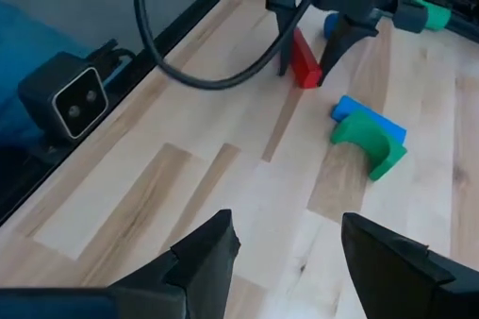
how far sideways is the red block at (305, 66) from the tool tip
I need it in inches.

1.4 inches to the right

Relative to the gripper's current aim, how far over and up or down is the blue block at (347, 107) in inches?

2.9 inches to the right, 0.3 inches up

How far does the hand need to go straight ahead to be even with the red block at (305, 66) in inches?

9.6 inches

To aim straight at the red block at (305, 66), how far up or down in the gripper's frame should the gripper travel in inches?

1.8 inches up

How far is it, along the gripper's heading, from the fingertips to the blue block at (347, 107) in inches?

8.5 inches

